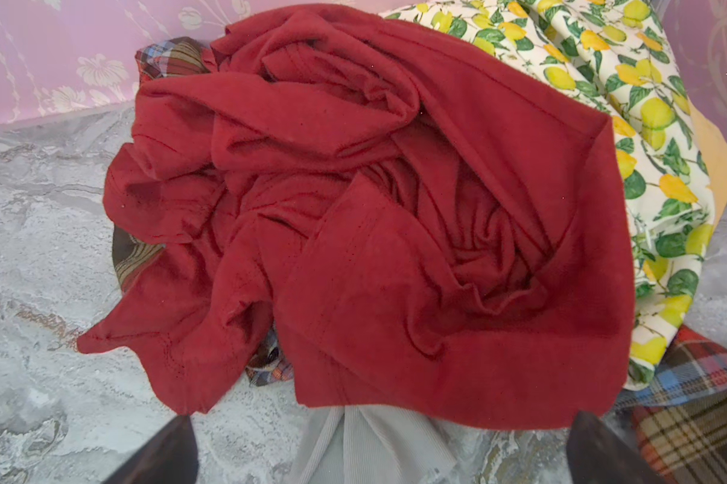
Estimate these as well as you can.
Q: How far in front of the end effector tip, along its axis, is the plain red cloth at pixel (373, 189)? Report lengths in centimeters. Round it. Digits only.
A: 14
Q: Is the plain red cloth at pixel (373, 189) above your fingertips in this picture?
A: yes
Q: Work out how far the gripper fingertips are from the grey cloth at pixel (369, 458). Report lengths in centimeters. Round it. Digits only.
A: 15
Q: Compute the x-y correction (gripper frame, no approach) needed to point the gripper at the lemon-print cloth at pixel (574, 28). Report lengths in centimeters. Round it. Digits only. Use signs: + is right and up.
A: (16, 6)
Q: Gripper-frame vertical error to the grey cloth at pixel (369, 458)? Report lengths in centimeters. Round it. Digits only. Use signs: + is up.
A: -13
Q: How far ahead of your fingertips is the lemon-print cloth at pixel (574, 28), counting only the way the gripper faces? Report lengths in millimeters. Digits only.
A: 281
